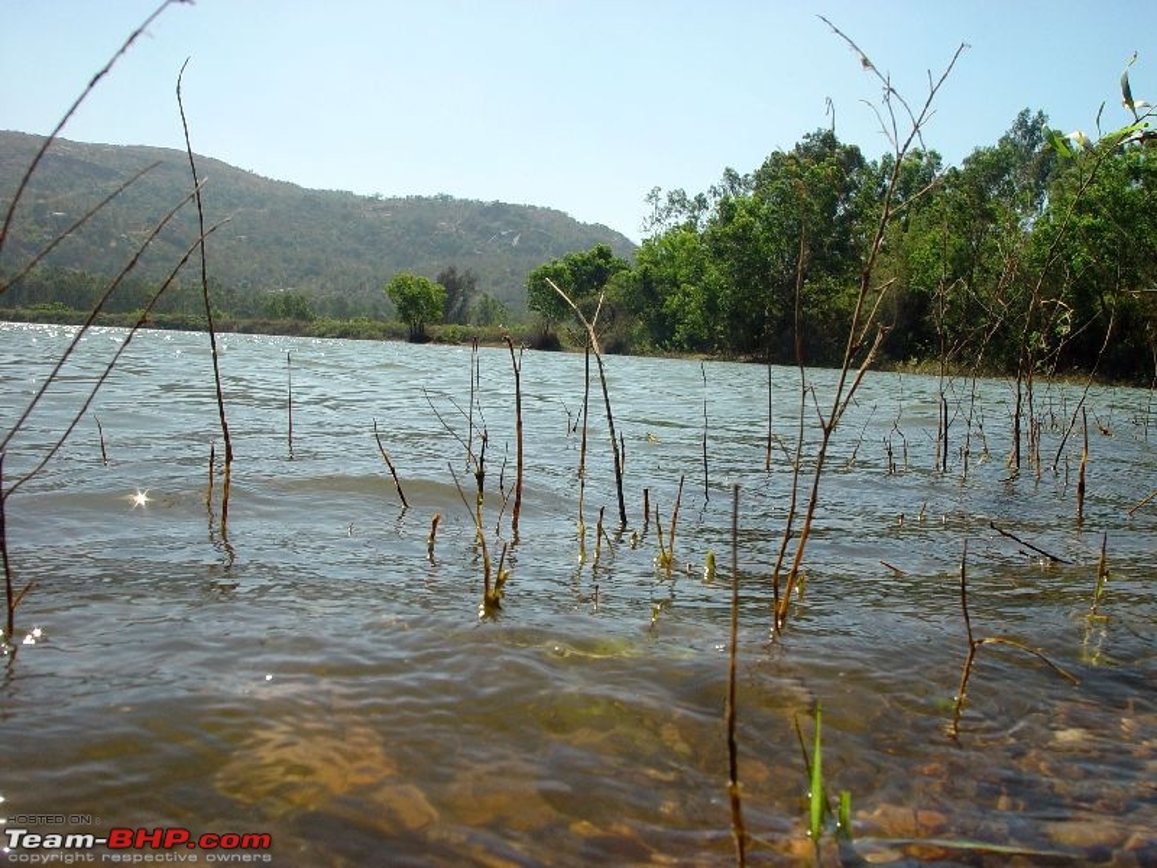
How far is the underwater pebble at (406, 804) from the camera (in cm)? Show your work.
Endpoints: (386, 785), (433, 825)
Physical span ≈ 13.9 cm
Span in the image = √((433 - 386)² + (825 - 785)²) = 62 px
Focal length ≈ 890 px
Distance = focal length × physical span / span in the image = 890 × 13.9 / 62 = 199.5 cm
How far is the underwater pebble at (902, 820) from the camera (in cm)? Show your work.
Endpoints: (856, 818), (949, 823)
Physical span ≈ 21.4 cm
Span in the image = √((949 - 856)² + (823 - 818)²) = 93 px
Distance = focal length × physical span / span in the image = 890 × 21.4 / 93 = 204.8 cm
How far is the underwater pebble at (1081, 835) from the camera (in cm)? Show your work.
Endpoints: (1047, 835), (1126, 833)
Physical span ≈ 17.9 cm
Span in the image = √((1126 - 1047)² + (835 - 833)²) = 79 px
Distance = focal length × physical span / span in the image = 890 × 17.9 / 79 = 201.7 cm
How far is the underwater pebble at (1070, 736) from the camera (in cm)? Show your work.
Endpoints: (1052, 739), (1093, 737)
Physical span ≈ 11.6 cm
Span in the image = √((1093 - 1052)² + (739 - 737)²) = 41 px
Distance = focal length × physical span / span in the image = 890 × 11.6 / 41 = 251.8 cm
